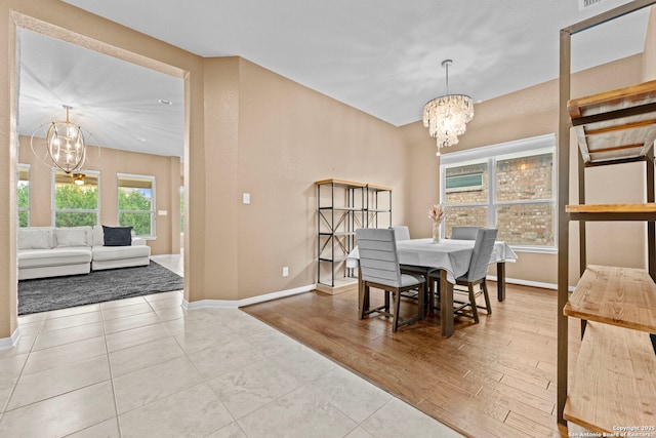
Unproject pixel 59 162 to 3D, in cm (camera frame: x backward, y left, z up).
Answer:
(-542, 521, 110)

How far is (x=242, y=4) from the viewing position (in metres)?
2.44

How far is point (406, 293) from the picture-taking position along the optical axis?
357cm

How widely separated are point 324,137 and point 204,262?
7.86 ft

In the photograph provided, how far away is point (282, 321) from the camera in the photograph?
2.76m

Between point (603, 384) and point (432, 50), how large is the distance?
3.19 metres

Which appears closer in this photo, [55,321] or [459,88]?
[55,321]

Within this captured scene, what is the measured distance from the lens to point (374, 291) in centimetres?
387

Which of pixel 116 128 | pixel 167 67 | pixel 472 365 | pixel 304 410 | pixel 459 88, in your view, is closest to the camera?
pixel 304 410

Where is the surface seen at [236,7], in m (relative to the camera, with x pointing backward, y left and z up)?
(-2.47, 0.81, 1.87)

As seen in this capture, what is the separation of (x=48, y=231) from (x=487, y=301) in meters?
7.32

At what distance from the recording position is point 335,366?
191 centimetres

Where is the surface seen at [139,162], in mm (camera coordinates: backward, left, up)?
(-7004, 4727, 1417)

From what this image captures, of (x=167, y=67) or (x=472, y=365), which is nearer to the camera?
(x=472, y=365)

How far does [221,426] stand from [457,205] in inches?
191

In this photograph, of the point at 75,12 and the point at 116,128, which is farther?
the point at 116,128

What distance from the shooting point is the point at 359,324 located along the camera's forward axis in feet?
8.72

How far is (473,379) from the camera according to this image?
5.76 feet

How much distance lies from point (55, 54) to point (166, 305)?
9.83 ft

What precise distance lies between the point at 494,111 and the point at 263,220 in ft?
12.8

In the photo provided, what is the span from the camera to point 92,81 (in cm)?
357

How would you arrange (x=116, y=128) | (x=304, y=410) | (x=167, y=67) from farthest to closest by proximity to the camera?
(x=116, y=128) → (x=167, y=67) → (x=304, y=410)

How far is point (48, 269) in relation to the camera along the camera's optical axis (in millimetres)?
4594
